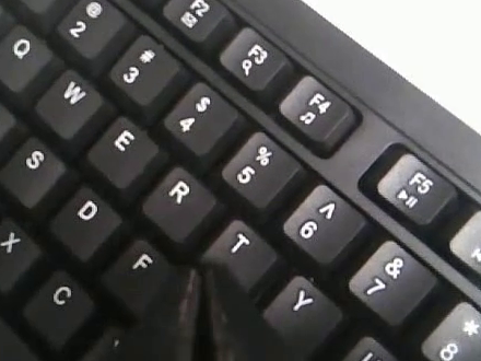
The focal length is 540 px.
- required lateral move for the black keyboard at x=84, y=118: left
- the black keyboard along-axis offset from the gripper tips: 0.033 meters
- Own-frame vertical fingertip shift toward the black keyboard: up
